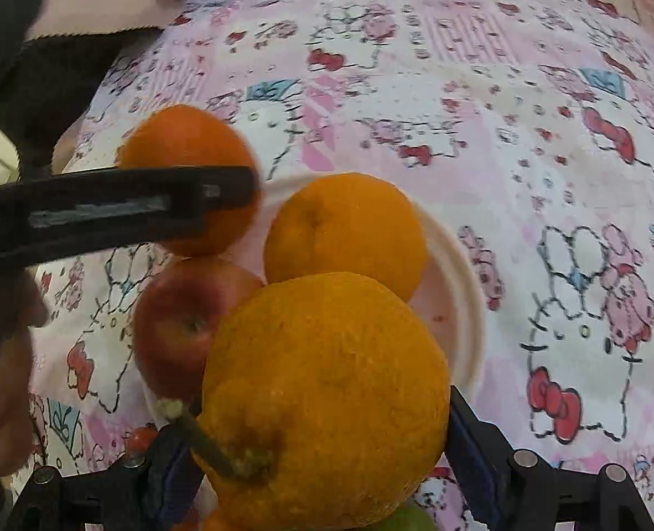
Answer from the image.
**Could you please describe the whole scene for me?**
Several fruits, including orange citrus and a reddish apple, are gathered on and around a pale round dish on a pink and white cloth printed with cartoon characters and red bows. Black gripper parts reach in from the bottom edge around a large citrus fruit, and another dark tool-like part extends in from the left.

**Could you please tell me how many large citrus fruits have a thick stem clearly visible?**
Just one.

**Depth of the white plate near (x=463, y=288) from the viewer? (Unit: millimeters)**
~168 millimetres

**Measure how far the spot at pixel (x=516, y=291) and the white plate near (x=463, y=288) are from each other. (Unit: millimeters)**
~41 millimetres

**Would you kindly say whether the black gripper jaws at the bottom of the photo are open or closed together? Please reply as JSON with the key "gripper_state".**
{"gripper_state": "open"}

